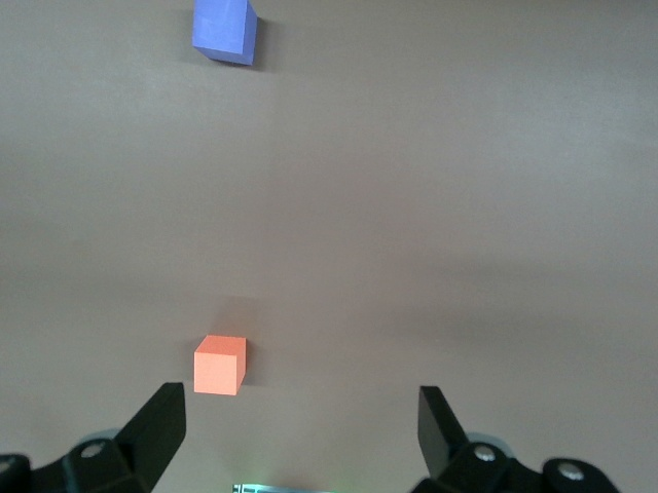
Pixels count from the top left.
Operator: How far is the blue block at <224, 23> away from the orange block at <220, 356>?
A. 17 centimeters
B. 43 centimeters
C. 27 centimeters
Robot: B
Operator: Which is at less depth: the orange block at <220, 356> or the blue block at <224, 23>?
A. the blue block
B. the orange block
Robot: A
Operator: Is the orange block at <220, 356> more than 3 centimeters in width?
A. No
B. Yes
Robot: B
